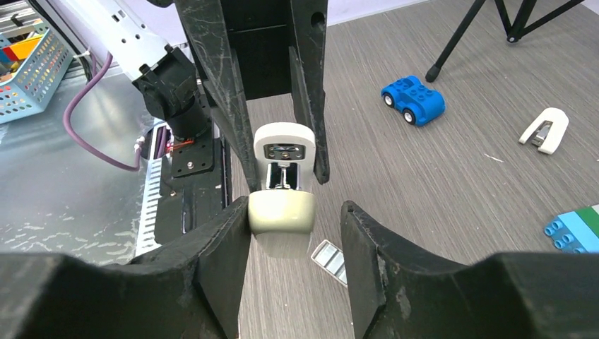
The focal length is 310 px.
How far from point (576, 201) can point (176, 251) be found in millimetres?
466

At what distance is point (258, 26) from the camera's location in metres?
0.171

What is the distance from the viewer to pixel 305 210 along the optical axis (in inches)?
4.93

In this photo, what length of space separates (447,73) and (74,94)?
78.9cm

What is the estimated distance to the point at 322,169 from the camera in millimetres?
160

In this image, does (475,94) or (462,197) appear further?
(475,94)

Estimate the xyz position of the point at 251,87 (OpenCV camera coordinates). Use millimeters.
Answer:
(-33, -55, 203)

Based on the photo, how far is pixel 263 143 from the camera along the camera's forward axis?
5.62 inches

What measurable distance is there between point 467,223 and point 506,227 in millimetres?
43

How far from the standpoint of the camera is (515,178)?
1.303ft

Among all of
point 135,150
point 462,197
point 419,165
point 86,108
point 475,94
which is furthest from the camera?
point 86,108

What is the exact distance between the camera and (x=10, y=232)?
1.591 feet

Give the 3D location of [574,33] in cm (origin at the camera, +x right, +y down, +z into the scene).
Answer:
(48.5, -24.3, 53.7)

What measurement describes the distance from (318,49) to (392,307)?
12.9 centimetres

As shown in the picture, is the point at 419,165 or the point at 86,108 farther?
the point at 86,108

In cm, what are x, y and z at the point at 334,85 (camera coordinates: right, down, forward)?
(6.1, -15.6, 56.2)

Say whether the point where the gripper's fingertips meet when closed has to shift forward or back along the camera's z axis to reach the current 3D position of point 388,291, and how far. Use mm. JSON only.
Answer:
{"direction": "back", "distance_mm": 84}

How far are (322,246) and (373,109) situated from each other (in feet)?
0.837

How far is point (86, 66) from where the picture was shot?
706 millimetres

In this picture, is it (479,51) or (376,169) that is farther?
(479,51)

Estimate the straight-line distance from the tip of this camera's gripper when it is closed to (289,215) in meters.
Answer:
0.027

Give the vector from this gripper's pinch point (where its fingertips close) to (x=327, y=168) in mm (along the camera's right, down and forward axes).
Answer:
(17, -18, 12)

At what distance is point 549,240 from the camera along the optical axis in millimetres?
346

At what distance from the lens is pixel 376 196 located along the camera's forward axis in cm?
41.5

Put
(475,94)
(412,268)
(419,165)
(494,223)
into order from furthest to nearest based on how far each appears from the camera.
(475,94) > (419,165) > (494,223) > (412,268)

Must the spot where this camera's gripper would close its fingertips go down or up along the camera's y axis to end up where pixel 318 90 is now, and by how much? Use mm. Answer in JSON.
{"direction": "up", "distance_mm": 58}

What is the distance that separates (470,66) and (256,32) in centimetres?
49.5
